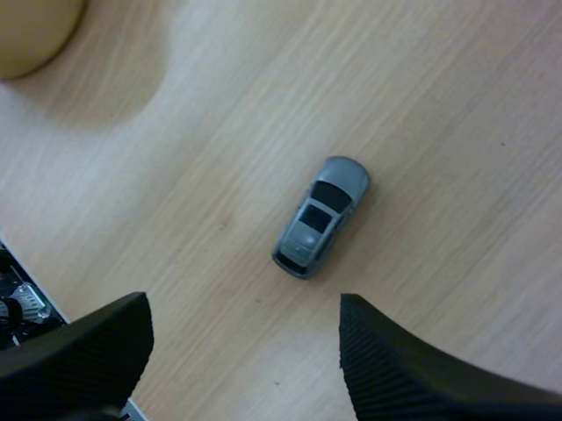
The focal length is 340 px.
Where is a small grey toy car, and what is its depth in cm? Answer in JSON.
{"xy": [322, 216], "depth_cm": 16.7}
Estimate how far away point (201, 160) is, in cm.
21.2
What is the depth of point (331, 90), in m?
0.195
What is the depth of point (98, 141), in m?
0.234
